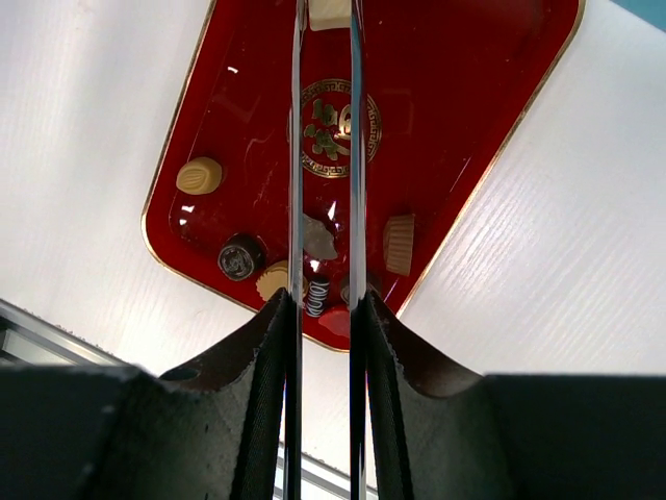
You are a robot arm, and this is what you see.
how far the red tray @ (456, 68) from gripper fingers
[1] 15.0 centimeters
[2] 71.8 centimeters
[3] 32.8 centimeters
=> 1
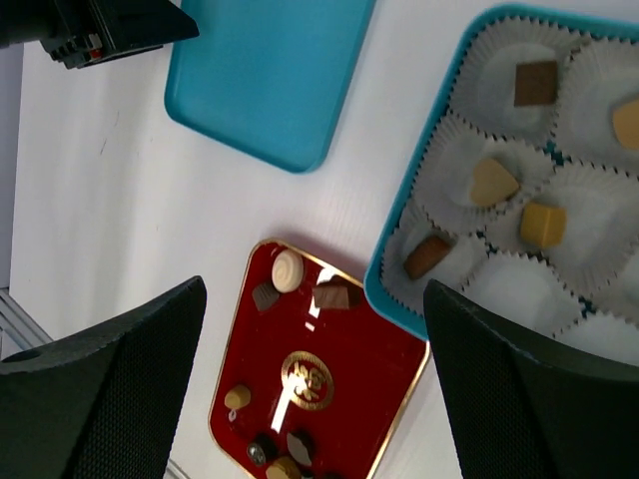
how far the tray @ (371, 363) from gripper fingers
[1] 37.7 centimeters
[2] 53.1 centimeters
[3] 26.8 centimeters
[4] 19.1 centimeters
=> 4
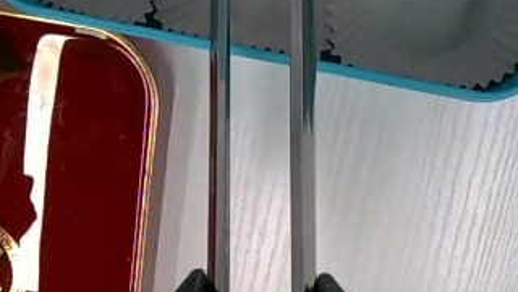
how far the red tray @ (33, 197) from gripper fingers
[1] 28.3 centimeters
[2] 5.7 centimeters
[3] 16.6 centimeters
[4] 9.7 centimeters
=> 3
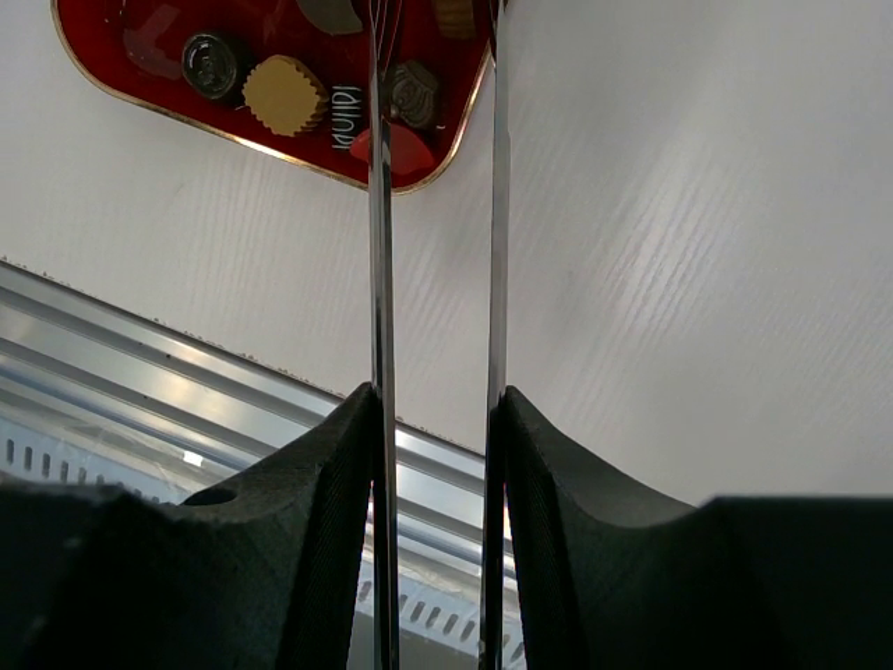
how far the red tray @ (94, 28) from gripper fingers
[1] 21.1 centimeters
[2] 35.7 centimeters
[3] 60.5 centimeters
=> 1
